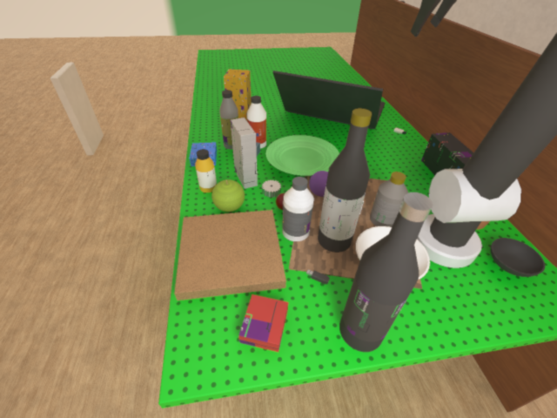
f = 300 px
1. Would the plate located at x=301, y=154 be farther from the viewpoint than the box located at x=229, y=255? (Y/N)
Y
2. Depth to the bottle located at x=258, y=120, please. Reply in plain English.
35.5 in from the camera.
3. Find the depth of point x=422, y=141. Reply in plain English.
Roughly 40.2 in from the viewpoint.
